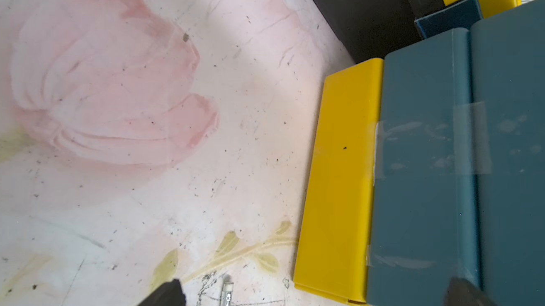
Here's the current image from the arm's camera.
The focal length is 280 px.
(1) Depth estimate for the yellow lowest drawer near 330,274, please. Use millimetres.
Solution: That's 224mm.
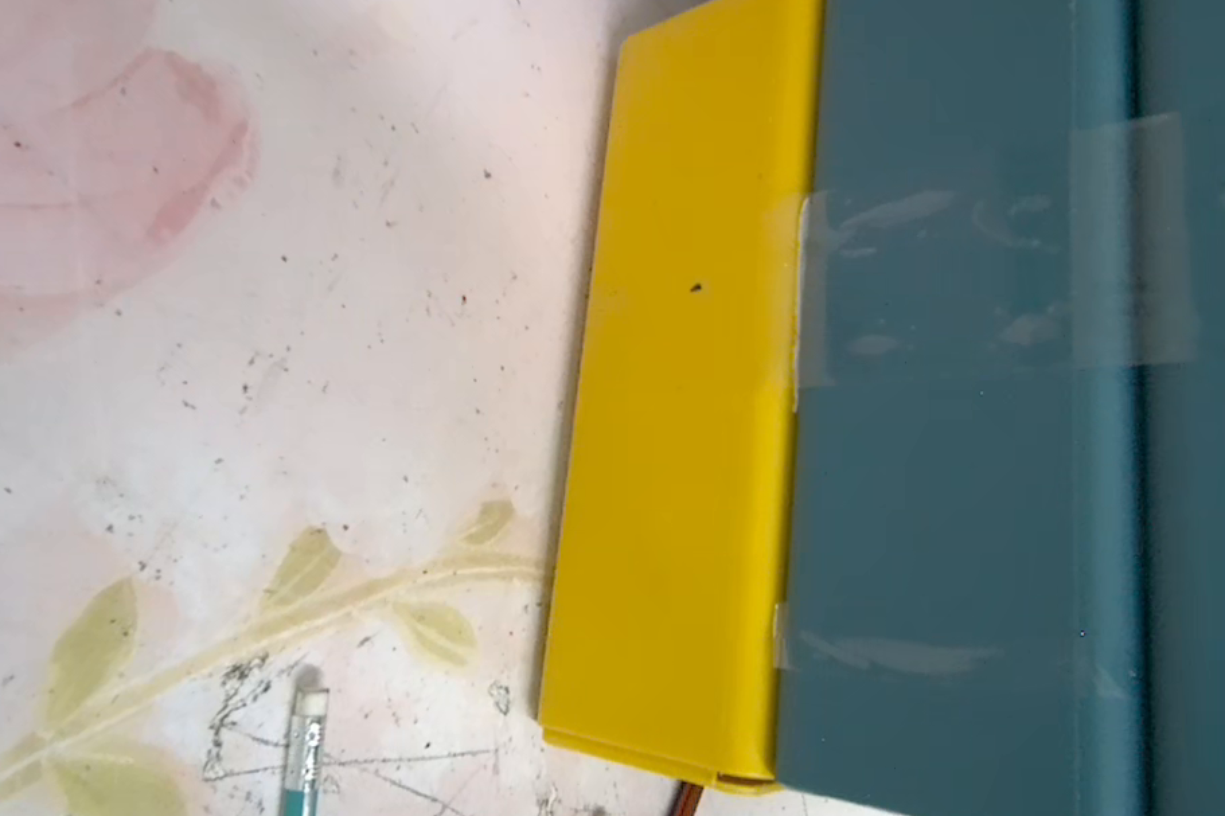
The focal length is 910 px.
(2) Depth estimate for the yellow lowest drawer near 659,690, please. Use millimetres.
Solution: That's 221mm.
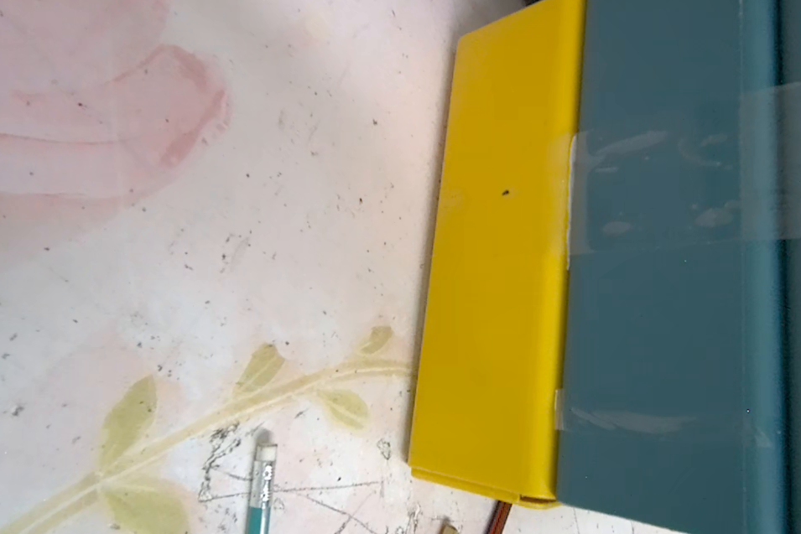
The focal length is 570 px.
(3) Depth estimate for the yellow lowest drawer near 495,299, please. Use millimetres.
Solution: That's 234mm.
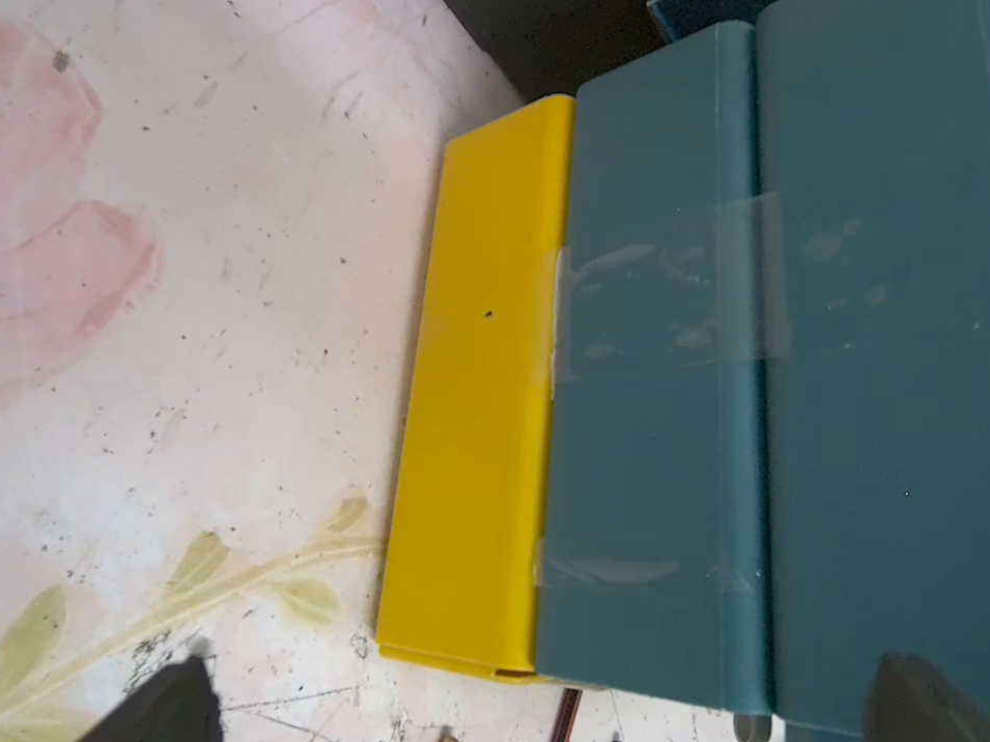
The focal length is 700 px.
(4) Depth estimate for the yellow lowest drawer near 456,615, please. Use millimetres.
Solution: That's 235mm.
